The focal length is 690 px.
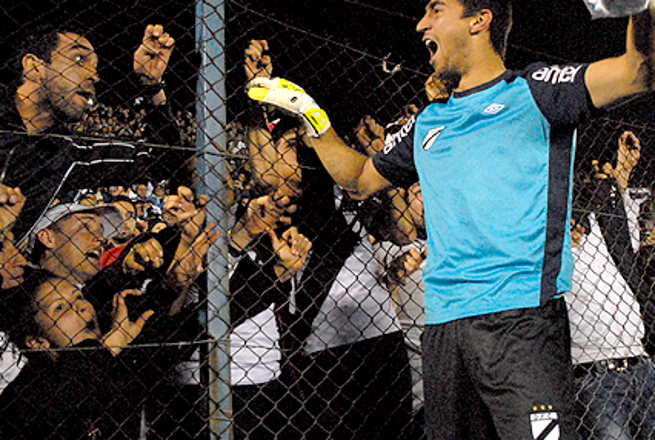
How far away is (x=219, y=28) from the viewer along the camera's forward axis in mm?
2261

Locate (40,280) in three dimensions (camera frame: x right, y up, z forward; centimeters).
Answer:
(-95, -20, 225)

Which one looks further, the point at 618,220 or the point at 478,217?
the point at 618,220

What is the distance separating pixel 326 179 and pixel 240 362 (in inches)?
31.2

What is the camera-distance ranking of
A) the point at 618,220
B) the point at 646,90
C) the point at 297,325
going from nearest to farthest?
1. the point at 646,90
2. the point at 297,325
3. the point at 618,220

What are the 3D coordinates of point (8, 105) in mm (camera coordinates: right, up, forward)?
(-1155, 414, 2428)

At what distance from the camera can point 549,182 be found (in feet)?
5.96

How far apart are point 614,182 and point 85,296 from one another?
2.50m

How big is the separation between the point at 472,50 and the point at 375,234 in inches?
40.6

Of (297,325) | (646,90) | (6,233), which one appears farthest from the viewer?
(297,325)

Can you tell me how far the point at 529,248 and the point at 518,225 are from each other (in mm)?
63

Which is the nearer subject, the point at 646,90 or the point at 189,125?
the point at 646,90

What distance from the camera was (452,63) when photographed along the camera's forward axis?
203 centimetres

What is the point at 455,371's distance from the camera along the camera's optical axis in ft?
5.87

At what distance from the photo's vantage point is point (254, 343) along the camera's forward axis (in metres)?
2.58

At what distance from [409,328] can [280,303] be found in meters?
0.53

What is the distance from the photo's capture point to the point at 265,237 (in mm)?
2555

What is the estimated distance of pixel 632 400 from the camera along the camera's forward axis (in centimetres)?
312

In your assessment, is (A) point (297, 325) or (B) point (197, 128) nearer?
(B) point (197, 128)

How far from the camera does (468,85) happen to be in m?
2.01

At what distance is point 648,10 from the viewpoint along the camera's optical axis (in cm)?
150

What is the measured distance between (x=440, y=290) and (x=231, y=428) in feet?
2.41

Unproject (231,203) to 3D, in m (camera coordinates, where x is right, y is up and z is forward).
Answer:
(-0.31, 0.05, 2.20)
